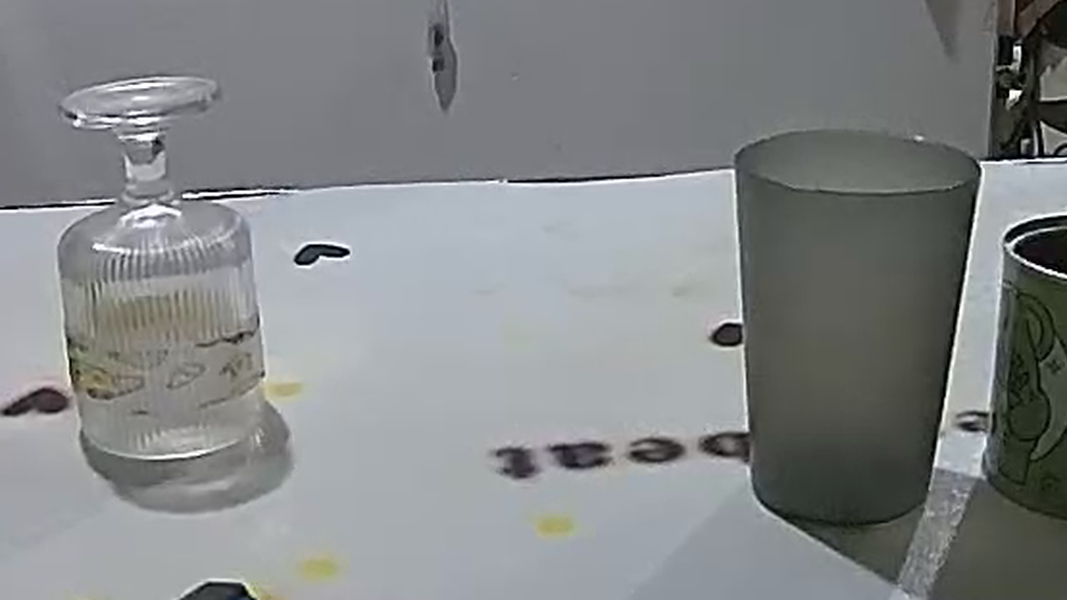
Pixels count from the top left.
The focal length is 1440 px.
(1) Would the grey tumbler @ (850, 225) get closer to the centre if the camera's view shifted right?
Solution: Yes.
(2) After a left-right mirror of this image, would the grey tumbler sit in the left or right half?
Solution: Left.
